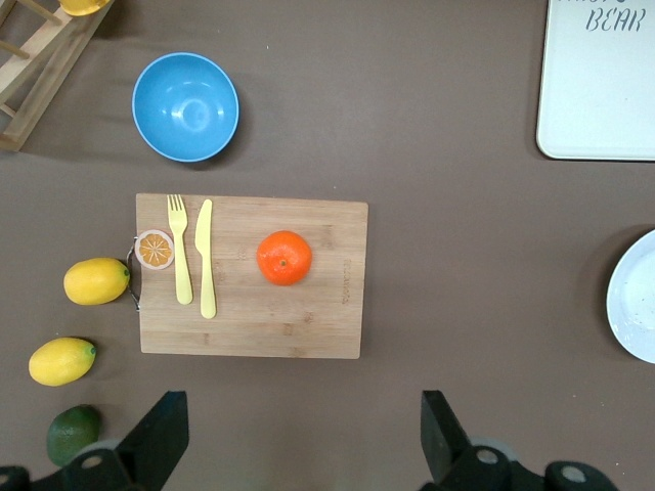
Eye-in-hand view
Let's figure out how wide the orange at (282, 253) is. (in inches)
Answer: roughly 2.8 inches
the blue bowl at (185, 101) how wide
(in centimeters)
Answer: roughly 13.5 centimeters
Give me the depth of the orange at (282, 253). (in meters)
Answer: roughly 0.522 meters
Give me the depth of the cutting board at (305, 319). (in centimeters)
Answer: roughly 59.5 centimeters
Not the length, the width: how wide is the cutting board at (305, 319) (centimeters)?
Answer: roughly 32.3 centimeters
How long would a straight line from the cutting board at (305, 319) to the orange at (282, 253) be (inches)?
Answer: roughly 5.0 inches
